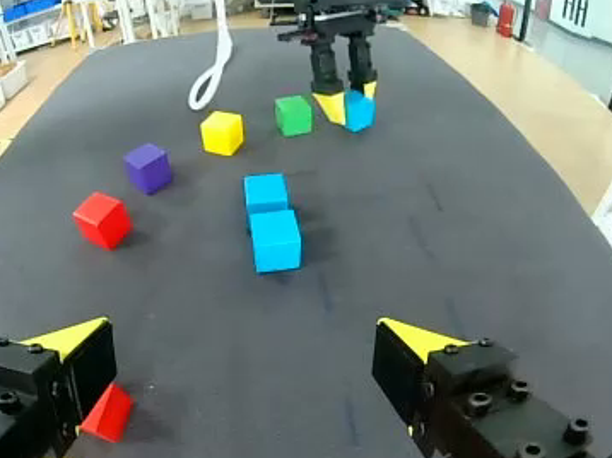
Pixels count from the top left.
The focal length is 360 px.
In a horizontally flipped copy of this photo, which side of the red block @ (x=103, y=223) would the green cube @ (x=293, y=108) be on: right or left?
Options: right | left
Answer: left
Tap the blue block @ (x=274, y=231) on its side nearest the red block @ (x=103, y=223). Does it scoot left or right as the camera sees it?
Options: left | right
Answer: right
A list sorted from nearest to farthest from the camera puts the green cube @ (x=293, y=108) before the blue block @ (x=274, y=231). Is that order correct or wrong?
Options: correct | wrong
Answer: wrong
